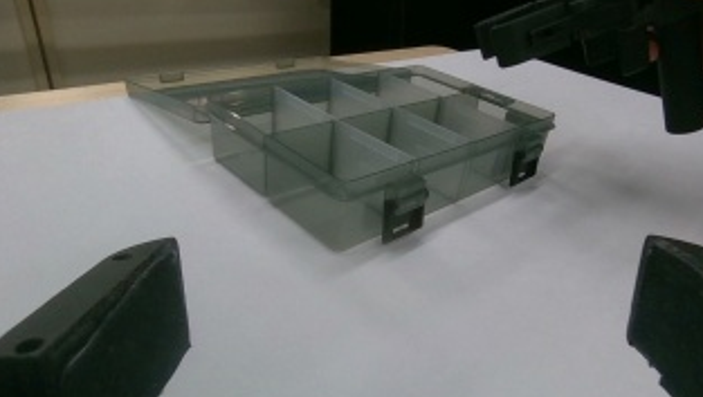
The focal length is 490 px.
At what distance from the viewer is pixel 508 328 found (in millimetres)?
208

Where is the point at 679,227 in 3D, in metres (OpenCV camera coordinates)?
(0.206, 0.018, 0.301)

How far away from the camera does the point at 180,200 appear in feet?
0.889

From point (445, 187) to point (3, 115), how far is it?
0.305m

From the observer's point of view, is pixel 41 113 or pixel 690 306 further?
pixel 41 113

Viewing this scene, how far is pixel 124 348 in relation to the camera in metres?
0.071

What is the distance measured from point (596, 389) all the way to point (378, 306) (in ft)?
0.303

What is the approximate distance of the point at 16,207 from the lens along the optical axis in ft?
0.822

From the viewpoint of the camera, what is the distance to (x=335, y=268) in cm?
23.3

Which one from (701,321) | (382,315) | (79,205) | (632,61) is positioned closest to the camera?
(701,321)

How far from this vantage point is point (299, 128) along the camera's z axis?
27.1cm

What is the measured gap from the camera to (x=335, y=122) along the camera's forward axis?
28.2cm

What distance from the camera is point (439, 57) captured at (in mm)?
614

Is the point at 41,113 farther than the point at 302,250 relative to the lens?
Yes

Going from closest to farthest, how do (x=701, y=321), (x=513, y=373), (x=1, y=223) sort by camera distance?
(x=701, y=321)
(x=513, y=373)
(x=1, y=223)

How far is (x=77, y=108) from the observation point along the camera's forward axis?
0.365 meters

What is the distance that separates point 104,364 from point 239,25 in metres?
1.793

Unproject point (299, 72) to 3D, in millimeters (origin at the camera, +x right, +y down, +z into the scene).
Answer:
(-50, -121, 482)

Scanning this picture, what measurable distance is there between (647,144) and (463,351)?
32.9 cm

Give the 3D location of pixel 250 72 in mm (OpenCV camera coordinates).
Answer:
(-94, -117, 464)

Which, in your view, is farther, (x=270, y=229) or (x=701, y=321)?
(x=270, y=229)

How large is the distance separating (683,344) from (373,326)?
13.8cm

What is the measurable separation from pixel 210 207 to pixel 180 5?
1477 mm
